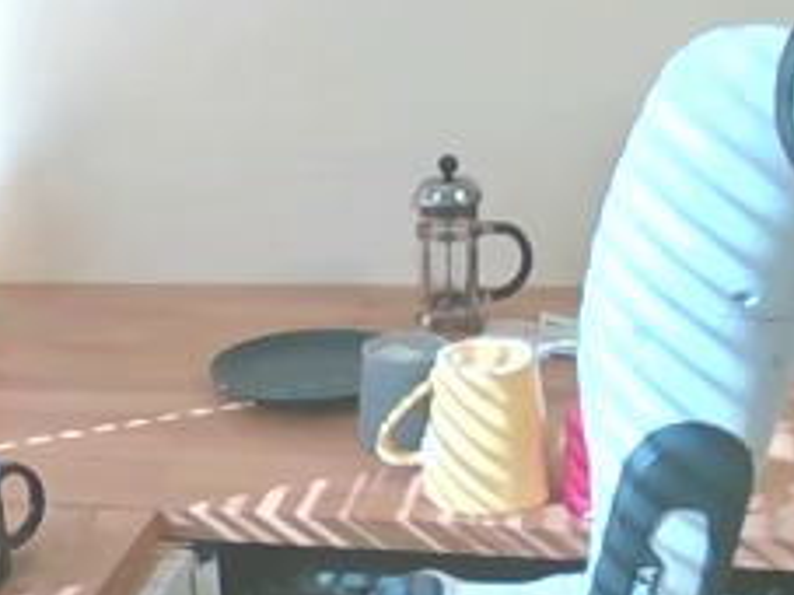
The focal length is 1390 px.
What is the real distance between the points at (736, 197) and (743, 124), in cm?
3.0
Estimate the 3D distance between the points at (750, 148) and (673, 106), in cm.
3.9
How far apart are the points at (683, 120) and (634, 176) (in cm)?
3.4
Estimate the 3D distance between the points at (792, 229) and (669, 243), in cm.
5.0
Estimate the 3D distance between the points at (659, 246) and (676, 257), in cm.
0.9
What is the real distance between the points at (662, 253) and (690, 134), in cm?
5.2
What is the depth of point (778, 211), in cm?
58.9
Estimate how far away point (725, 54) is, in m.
0.59
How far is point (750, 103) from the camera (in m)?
0.58
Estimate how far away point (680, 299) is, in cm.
61.6
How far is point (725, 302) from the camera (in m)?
0.61
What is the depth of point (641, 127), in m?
0.62
